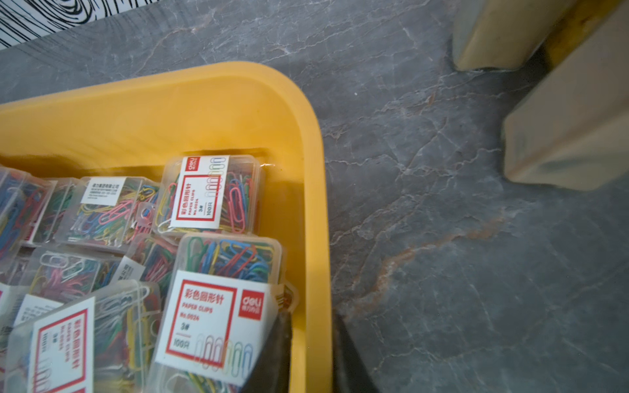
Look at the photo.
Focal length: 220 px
Input: Which side of the fingers is the yellow tray near (x=313, y=204) on, and how far over? Use centimeters. Use a full sentence.
Output: Laterally, the yellow tray near (x=313, y=204) lies away from the gripper tips by 0.1 cm to the right.
Input: Estimate how much forward motion is left before the fingertips draw level with the yellow tray near (x=313, y=204). Use centimeters. Use a full sentence.
Output: For the fingertips to be even with the yellow tray near (x=313, y=204), the arm must advance 0.5 cm.
